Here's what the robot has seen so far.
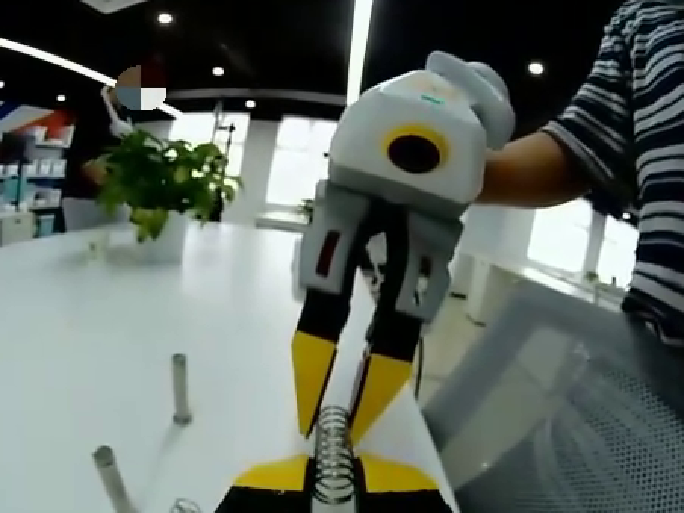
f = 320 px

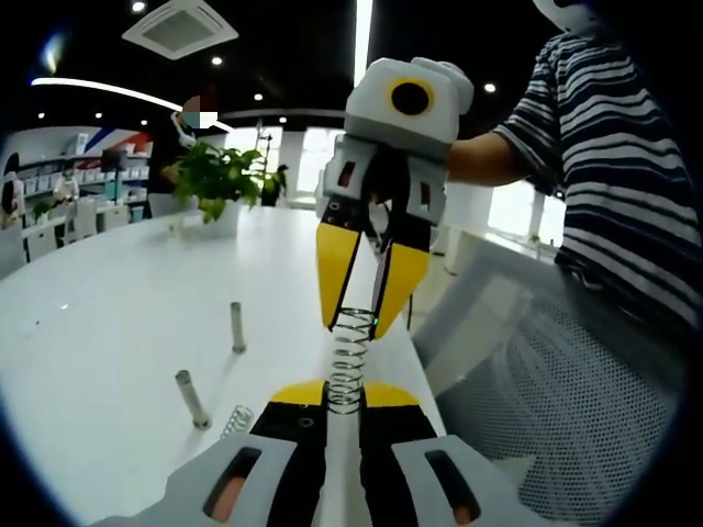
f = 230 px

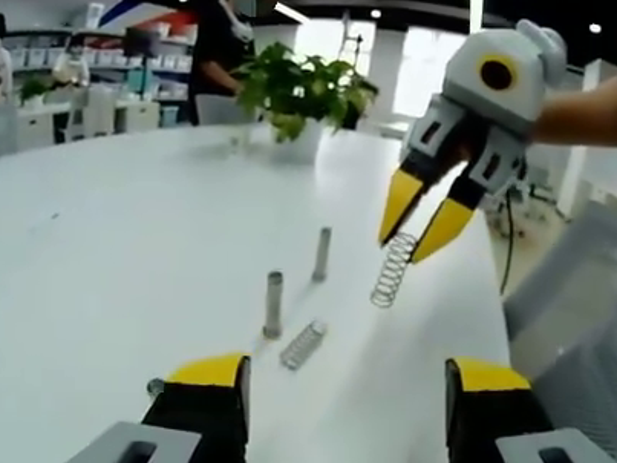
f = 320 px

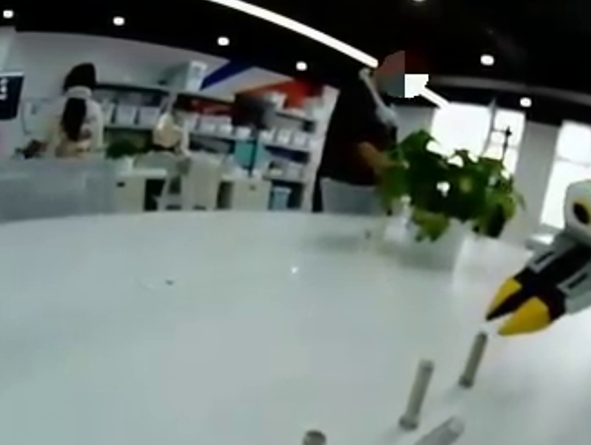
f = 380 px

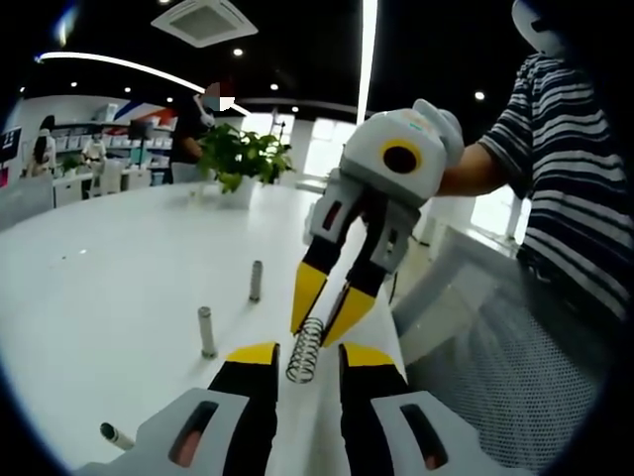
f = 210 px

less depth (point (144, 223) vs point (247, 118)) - Point (144, 223)
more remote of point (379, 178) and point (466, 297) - Point (466, 297)
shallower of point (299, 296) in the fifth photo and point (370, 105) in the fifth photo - Point (299, 296) in the fifth photo
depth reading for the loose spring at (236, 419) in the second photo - 146mm
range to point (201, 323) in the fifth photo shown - 148mm
